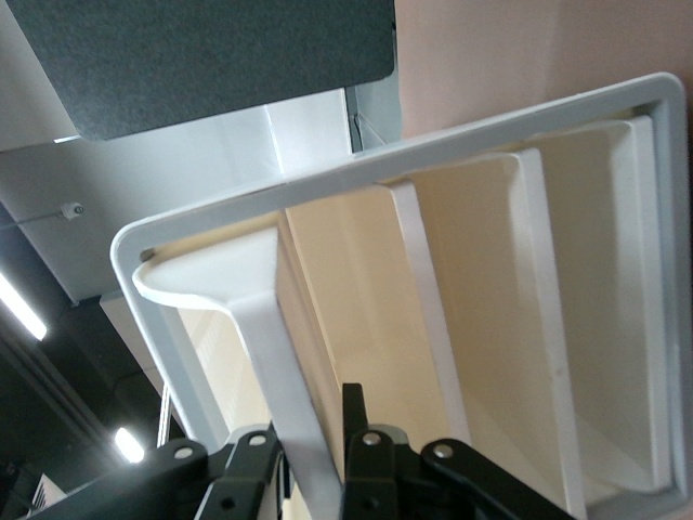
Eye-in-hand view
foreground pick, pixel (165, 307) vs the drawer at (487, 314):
Pixel (165, 307).
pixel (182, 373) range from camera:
8in.
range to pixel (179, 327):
8in.
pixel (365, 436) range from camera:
5in.
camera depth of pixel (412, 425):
13in.
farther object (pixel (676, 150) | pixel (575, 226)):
Pixel (575, 226).
